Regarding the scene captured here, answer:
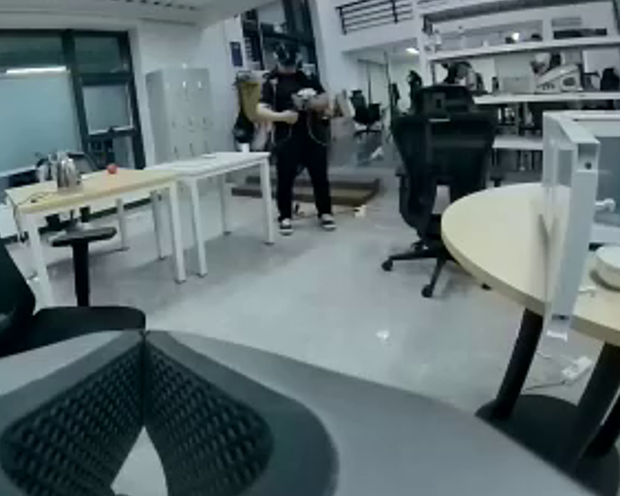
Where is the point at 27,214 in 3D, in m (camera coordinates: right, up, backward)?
(-1.373, 0.106, -1.264)

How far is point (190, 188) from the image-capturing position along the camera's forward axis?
2.065 metres

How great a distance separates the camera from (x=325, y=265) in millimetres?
2529

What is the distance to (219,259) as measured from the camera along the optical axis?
2.601 meters

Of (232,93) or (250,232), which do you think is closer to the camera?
(250,232)

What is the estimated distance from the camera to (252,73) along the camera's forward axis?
518.4 cm

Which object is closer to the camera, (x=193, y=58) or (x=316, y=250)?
(x=316, y=250)

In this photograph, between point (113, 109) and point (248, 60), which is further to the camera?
point (248, 60)

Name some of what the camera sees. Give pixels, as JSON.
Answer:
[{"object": "microwave door", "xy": [572, 217]}]

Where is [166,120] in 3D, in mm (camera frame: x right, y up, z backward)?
(-1775, 1658, -3880)

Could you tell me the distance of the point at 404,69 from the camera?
5290 millimetres

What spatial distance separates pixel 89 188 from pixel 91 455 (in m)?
1.989

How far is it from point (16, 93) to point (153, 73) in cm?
186.5

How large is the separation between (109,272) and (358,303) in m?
1.775

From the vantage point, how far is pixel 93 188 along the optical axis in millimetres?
1627

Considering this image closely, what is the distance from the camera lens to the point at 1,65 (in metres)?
2.243

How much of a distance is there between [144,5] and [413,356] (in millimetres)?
4876

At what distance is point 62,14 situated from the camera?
2.492 m
